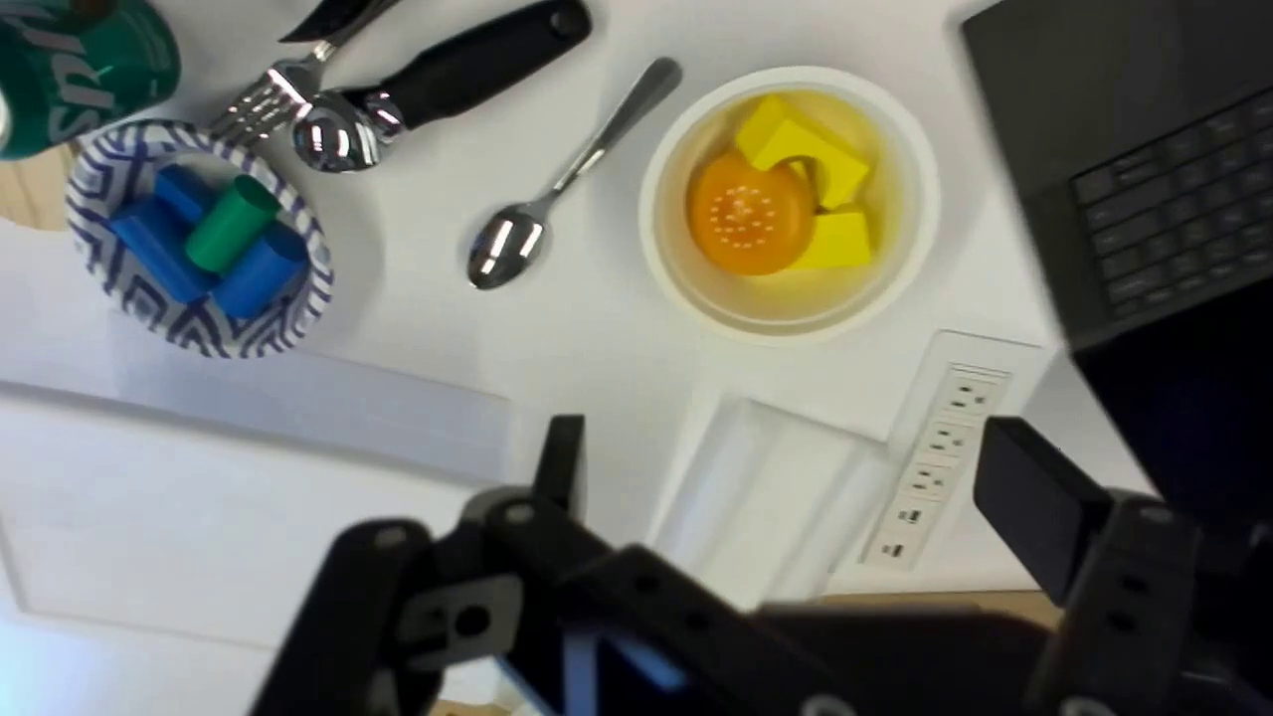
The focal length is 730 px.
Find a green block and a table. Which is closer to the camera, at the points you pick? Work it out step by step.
Green block: at (233, 224), depth: about 42.7 cm
Table: at (398, 299), depth: about 48.8 cm
Depths: 42.7 < 48.8
Closer to the camera: green block
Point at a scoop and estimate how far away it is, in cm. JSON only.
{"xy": [488, 59], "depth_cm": 38.2}
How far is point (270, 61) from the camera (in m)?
0.408
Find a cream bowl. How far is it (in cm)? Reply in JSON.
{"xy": [917, 210], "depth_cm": 40.1}
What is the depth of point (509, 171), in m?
0.437
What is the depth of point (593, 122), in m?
0.420
